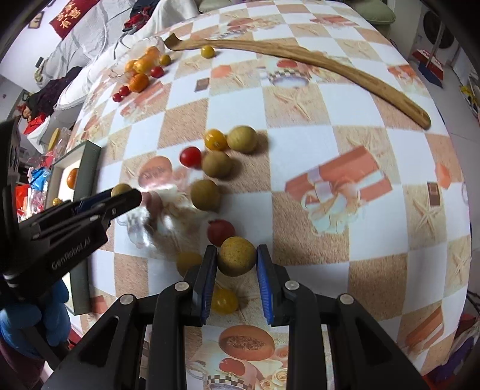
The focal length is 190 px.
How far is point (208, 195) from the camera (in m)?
0.151
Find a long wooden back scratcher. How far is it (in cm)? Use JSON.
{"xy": [297, 53], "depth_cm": 16.8}
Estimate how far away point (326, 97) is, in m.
0.158
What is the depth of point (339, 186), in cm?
14.1
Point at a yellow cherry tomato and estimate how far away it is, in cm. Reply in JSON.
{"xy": [215, 140], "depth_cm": 16.4}
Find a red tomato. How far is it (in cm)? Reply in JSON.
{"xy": [157, 72], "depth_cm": 23.3}
